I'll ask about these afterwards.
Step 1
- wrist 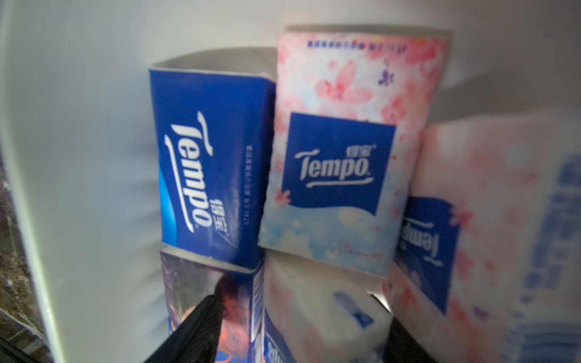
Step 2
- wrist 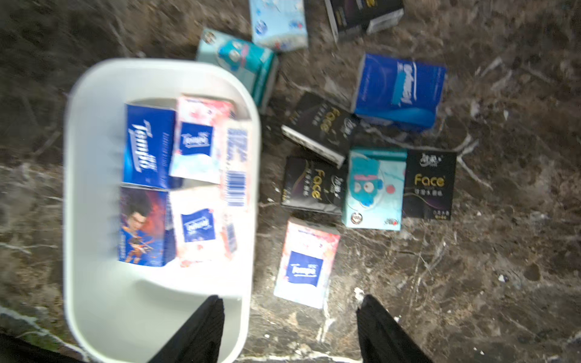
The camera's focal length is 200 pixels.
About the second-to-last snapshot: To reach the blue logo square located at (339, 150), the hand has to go right.
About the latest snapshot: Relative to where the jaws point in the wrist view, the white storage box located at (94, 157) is 2.6 centimetres up.
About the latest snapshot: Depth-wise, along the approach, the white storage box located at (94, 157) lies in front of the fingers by 11.4 centimetres.
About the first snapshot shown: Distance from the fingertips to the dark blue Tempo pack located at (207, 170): 6.7 centimetres.
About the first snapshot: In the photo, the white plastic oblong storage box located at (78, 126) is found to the left of the gripper.
